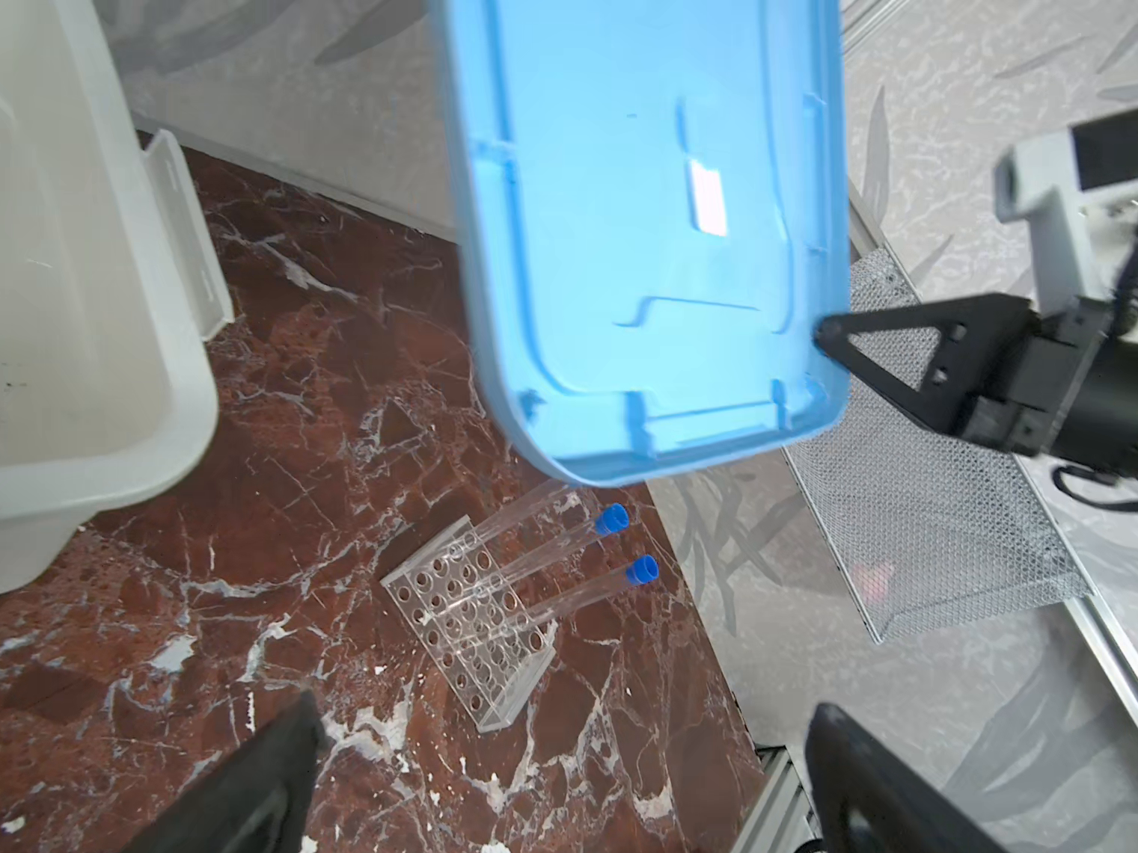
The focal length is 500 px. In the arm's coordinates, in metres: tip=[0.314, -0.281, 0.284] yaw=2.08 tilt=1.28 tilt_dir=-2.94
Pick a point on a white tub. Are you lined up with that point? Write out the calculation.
White tub: pixel (72, 282)
Spot straight below the gripper: (161, 836)
Gap right in the image ≈ -0.130 m
Gap up in the image ≈ 0.159 m
Image right, in the arm's axes = (cos(yaw), sin(yaw)) = (cos(2.08), sin(2.08)) = (-0.487, 0.873)
Image up, in the arm's axes = (-sin(yaw), cos(yaw)) = (-0.873, -0.487)
Move = gap right * image right + gap up * image up = -0.130 * (-0.487, 0.873) + 0.159 * (-0.873, -0.487) = (-0.075, -0.191) m
Goal = tip + move = (0.314, -0.281) + (-0.075, -0.191) = (0.239, -0.472) m
Distance to move = sqrt((-0.075)^2 + (-0.191)^2) = 0.205 m
Lined up (within 0.02 m)? 0.205 >= 0.02, so no
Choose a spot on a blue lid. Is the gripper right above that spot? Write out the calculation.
Blue lid: pixel (646, 125)
Spot straight below the gripper: (161, 836)
Gap right in the image ≈ 0.004 m
Gap up in the image ≈ 0.186 m
Image right, in the arm's axes = (cos(yaw), sin(yaw)) = (cos(2.08), sin(2.08)) = (-0.487, 0.873)
Image up, in the arm's axes = (-sin(yaw), cos(yaw)) = (-0.873, -0.487)
Move = gap right * image right + gap up * image up = 0.004 * (-0.487, 0.873) + 0.186 * (-0.873, -0.487) = (-0.164, -0.087) m
Goal = tip + move = (0.314, -0.281) + (-0.164, -0.087) = (0.150, -0.368) m
Distance to move = sqrt((-0.164)^2 + (-0.087)^2) = 0.186 m
Lined up (within 0.02 m)? 0.186 >= 0.02, so no
